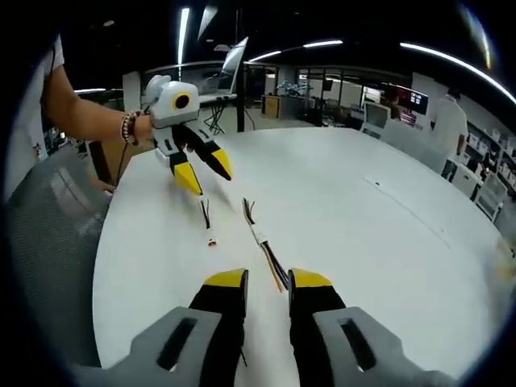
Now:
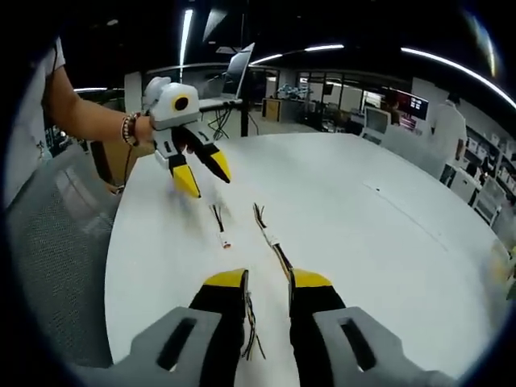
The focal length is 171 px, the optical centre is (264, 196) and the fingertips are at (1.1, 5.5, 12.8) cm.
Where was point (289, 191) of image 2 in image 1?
[283, 186]
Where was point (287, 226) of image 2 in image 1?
[281, 223]
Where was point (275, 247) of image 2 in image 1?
[263, 245]
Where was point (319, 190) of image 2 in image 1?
[316, 185]
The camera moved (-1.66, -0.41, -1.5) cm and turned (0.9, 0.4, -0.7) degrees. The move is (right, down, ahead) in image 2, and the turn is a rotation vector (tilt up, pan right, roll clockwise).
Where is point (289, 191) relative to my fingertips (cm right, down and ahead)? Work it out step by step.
Same point in image 1: (283, 186)
Lens distortion: small
With the camera's turn undone = (283, 186) rotated by (-0.9, -0.4, 0.7) degrees = (282, 189)
Disparity in x = 282 - 289 = -7 px, too small to triangulate
Depth ≈ 34.5 cm
Right of the camera = (x - centre x) × depth / focal length = (289 - 264) × 34.5 / 171 = 5.0 cm
Down from the camera = (y - centre y) × depth / focal length = (191 - 196) × 34.5 / 171 = -1.0 cm
Offset = (right, down, depth) - fingertips = (5.0, -1.0, 34.5) - (1.1, 5.5, 12.8) = (3.9, -6.5, 21.7) cm
Between the fingers? no
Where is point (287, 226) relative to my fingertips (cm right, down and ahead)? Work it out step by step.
Same point in image 1: (281, 223)
Lens distortion: small
With the camera's turn undone = (281, 223) rotated by (-0.9, -0.4, 0.7) degrees = (279, 226)
Disparity in x = 279 - 287 = -8 px, too small to triangulate
Depth ≈ 26.2 cm
Right of the camera ≈ 3.6 cm
Down from the camera ≈ 4.8 cm
Offset = (right, down, depth) - fingertips = (3.6, 4.8, 26.2) - (1.1, 5.5, 12.8) = (2.5, -0.7, 13.4) cm
Between the fingers? no
